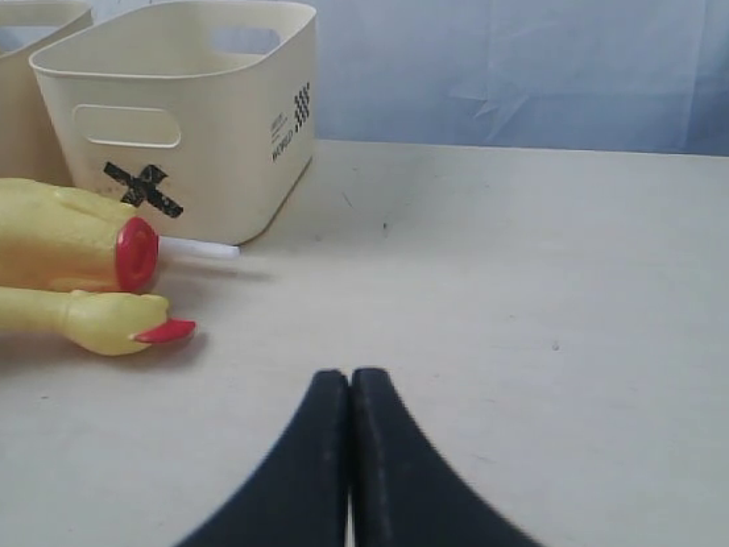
**Question:** I'm trying to figure out if the spot at pixel <28, 284> or the spot at pixel <317, 464> is closer to the camera. Which? Answer in a sentence.
**Answer:** It looks like the spot at pixel <317, 464> is nearer.

**Question:** For this image, determine the depth of the spot at pixel <475, 249>. Answer in a sentence.
**Answer:** That's 20.0 inches.

**Question:** Can you tell how far the spot at pixel <423, 50> is from the camera? Tell me briefly.
**Answer:** Maybe 29.7 inches.

**Question:** Judging from the image, how far is the spot at pixel <475, 249> from the spot at pixel <36, 318>? Answer in a sentence.
**Answer:** My estimate is 12.2 inches.

